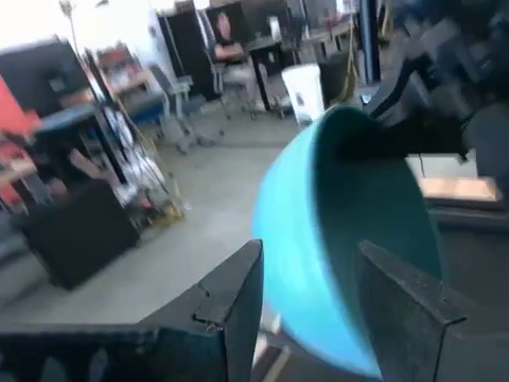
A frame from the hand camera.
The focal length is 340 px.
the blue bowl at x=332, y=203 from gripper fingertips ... 13.3 centimeters
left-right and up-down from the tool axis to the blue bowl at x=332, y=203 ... right: 2.7 centimeters, down: 3.2 centimeters
